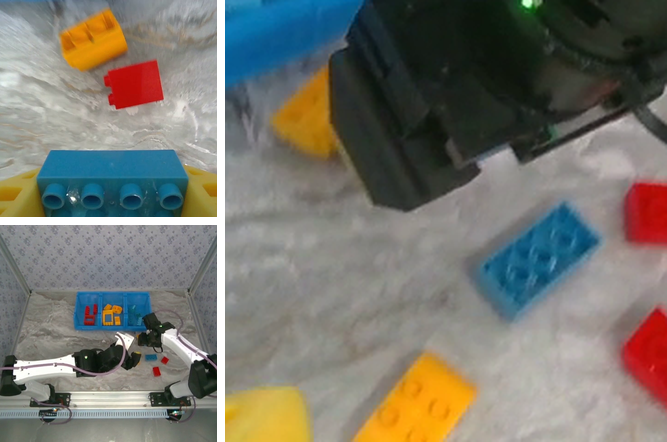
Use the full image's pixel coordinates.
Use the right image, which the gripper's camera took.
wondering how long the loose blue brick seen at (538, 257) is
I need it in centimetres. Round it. 7
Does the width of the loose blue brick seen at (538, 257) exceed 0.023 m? yes
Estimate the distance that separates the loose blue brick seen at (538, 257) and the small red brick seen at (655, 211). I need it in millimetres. 73
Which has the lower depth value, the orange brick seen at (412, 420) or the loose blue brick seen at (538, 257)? orange brick
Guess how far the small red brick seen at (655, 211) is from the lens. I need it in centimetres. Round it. 41
